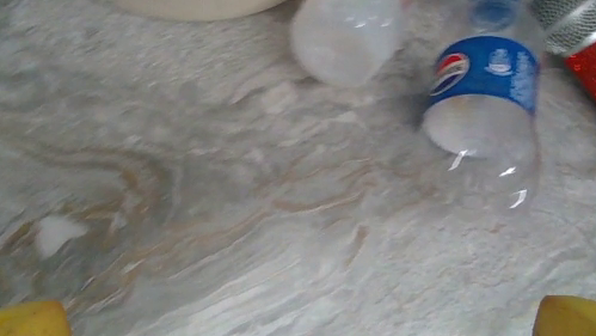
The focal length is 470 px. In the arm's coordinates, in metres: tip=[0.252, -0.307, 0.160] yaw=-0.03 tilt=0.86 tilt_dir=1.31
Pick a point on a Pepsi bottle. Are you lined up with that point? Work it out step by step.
Pepsi bottle: pixel (486, 95)
Where the gripper would land if lowered vertically: (222, 333)
Offset right in the image ≈ 0.120 m
Offset up in the image ≈ 0.112 m
Image right, in the arm's axes = (cos(yaw), sin(yaw)) = (cos(-0.03), sin(-0.03)) = (1.000, -0.030)
Image up, in the arm's axes = (-sin(yaw), cos(yaw)) = (0.030, 1.000)
Move = offset right × image right + offset up × image up = 0.120 × (1.000, -0.030) + 0.112 × (0.030, 1.000) = (0.123, 0.108) m
Goal = tip + move = (0.252, -0.307) + (0.123, 0.108) = (0.375, -0.199) m
Length of the move = √(0.123² + 0.108²) = 0.164 m
Lined up (within 0.02 m)? 0.164 ≥ 0.02, so no
